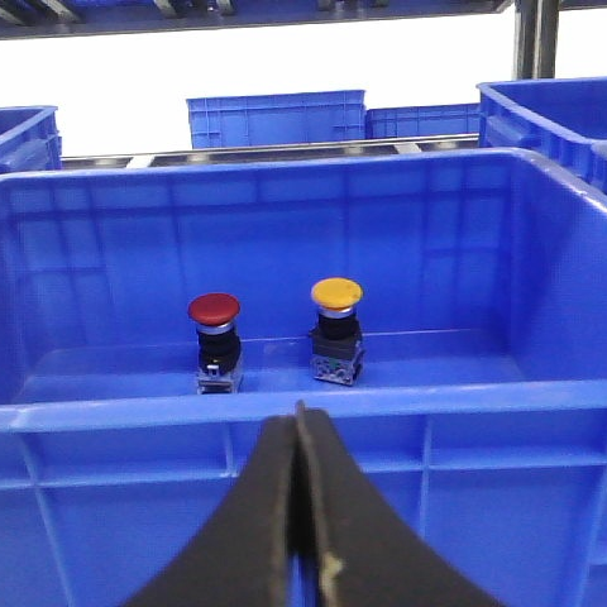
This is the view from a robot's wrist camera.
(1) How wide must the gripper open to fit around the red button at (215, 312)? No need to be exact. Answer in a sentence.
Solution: To grasp the red button at (215, 312), the gripper must open about 38 mm.
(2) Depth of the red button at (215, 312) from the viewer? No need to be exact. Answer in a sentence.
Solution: From where the picture was taken, the red button at (215, 312) is about 458 mm away.
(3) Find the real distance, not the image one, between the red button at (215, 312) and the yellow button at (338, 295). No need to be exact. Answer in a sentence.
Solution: The actual distance between the red button at (215, 312) and the yellow button at (338, 295) is close to 92 mm.
